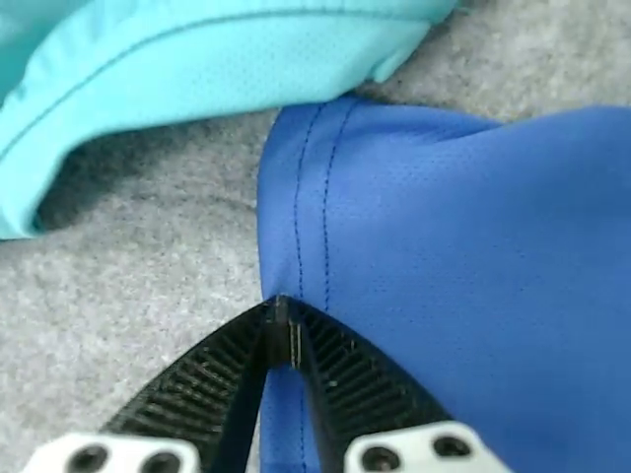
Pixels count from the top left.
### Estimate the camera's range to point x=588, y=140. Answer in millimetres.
About 105 mm.

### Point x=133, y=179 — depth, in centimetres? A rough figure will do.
Approximately 13 cm.

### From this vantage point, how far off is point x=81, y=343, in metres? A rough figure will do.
Close to 0.13 m.

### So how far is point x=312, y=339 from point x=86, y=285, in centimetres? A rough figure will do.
approx 7 cm

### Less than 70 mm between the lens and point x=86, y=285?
No

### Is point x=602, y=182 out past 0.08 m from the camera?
Yes

